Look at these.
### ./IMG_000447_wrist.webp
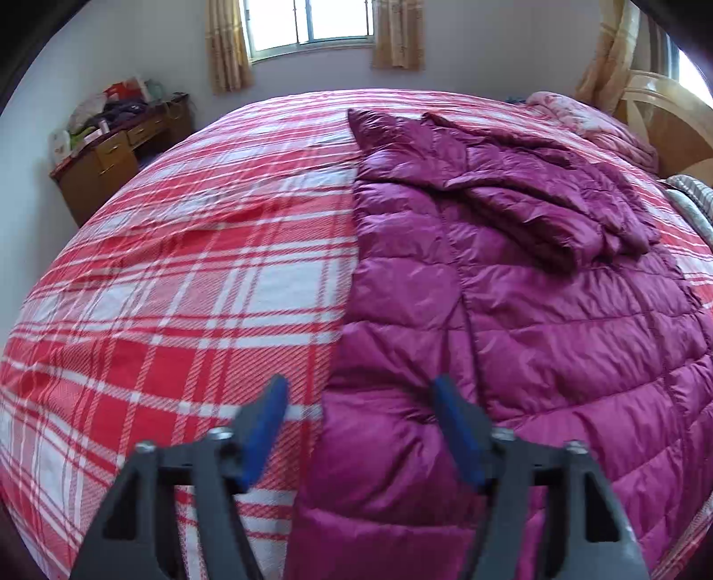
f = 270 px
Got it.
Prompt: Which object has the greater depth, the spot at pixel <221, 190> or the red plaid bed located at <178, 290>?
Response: spot at pixel <221, 190>

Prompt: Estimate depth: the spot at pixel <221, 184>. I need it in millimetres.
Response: 302

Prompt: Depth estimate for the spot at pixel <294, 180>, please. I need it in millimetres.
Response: 278

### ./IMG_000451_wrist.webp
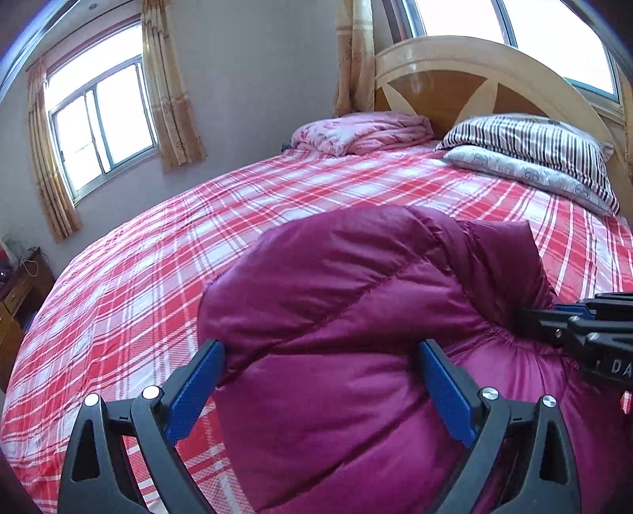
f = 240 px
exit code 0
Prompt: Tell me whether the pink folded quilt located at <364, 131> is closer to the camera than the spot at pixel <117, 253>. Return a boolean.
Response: False

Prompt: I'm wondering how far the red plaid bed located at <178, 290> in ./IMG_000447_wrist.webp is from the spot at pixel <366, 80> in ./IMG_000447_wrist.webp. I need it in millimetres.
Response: 2111

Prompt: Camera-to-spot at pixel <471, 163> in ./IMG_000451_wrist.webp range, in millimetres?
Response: 493

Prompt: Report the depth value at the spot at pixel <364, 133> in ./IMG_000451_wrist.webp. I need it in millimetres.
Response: 793

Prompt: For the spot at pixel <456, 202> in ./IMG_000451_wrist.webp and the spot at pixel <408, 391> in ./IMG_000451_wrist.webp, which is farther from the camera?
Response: spot at pixel <456, 202> in ./IMG_000451_wrist.webp

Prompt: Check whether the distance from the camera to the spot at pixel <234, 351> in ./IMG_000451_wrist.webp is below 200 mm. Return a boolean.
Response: True

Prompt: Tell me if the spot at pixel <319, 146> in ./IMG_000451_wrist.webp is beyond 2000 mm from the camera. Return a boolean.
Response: False

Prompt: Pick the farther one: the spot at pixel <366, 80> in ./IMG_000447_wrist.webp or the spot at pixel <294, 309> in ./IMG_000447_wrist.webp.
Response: spot at pixel <366, 80> in ./IMG_000447_wrist.webp

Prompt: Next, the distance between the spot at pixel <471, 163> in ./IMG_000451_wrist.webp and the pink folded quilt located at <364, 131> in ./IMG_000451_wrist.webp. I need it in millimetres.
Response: 449

